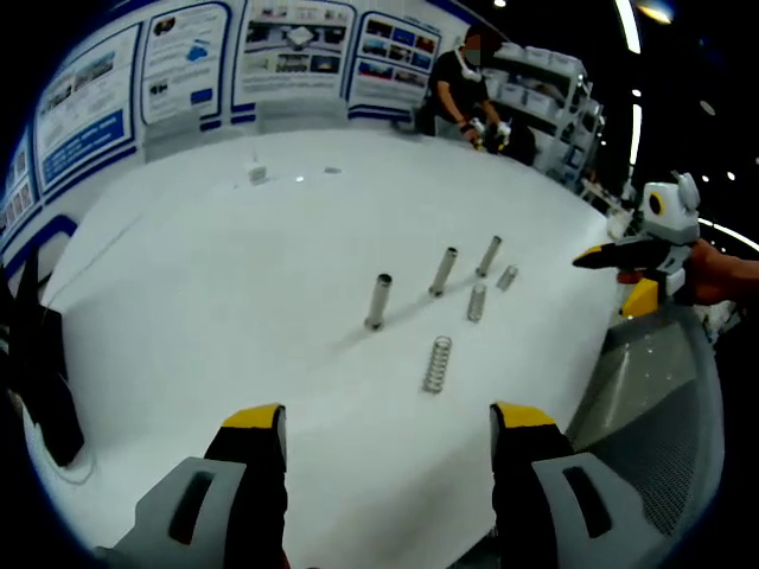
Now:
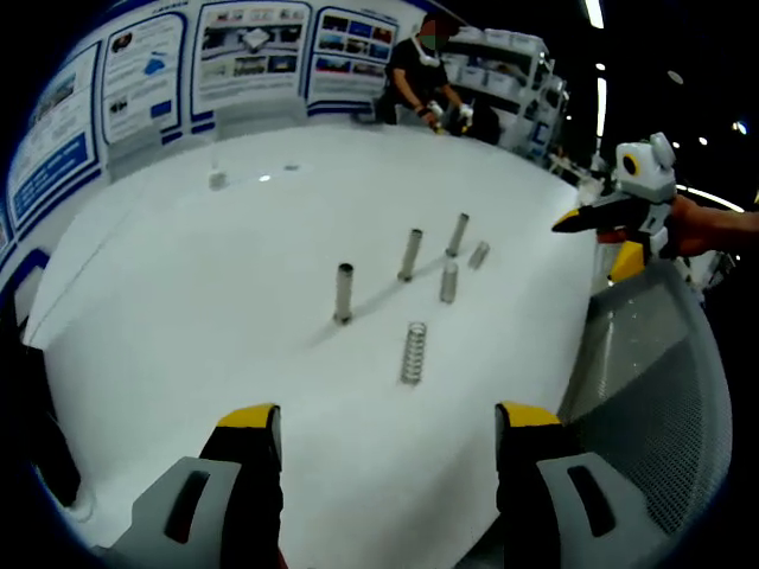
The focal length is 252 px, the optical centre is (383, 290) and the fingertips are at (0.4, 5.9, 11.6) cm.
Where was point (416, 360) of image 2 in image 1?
[438, 372]
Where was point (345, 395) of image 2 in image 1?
[367, 398]
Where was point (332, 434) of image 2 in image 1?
[349, 435]
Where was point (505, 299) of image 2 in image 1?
[528, 322]
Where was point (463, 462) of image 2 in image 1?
[471, 470]
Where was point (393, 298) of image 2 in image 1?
[422, 310]
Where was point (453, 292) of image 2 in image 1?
[480, 311]
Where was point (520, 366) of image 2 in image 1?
[534, 387]
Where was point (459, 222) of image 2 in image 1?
[492, 244]
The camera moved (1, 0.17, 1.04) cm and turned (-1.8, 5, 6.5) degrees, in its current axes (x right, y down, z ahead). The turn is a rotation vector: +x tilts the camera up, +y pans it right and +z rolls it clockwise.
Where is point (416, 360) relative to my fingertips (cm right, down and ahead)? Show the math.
Match in image 1: (438, 372)
Lens distortion: small
With the camera's turn undone = (438, 372) rotated by (1.8, -5, -6.5) degrees = (423, 357)
Shift in x = 423 − 416 = 7 px, too small to triangulate
Depth ≈ 19.7 cm
Right of the camera ≈ 2.6 cm
Down from the camera ≈ 5.7 cm
Offset = (right, down, depth) − fingertips = (2.6, 5.7, 19.7) − (0.4, 5.9, 11.6) = (2.2, -0.2, 8.1) cm
Would closing now pinch that exact spot? no
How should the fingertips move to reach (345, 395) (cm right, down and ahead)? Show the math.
Match in image 1: (367, 398)
Lens distortion: too large to triangulate
Depth ≈ 16.9 cm
Right of the camera ≈ -2.7 cm
Down from the camera ≈ 7.6 cm
Offset = (right, down, depth) − fingertips = (-2.7, 7.6, 16.9) − (0.4, 5.9, 11.6) = (-3.1, 1.7, 5.3) cm
Would closing now pinch that exact spot? no
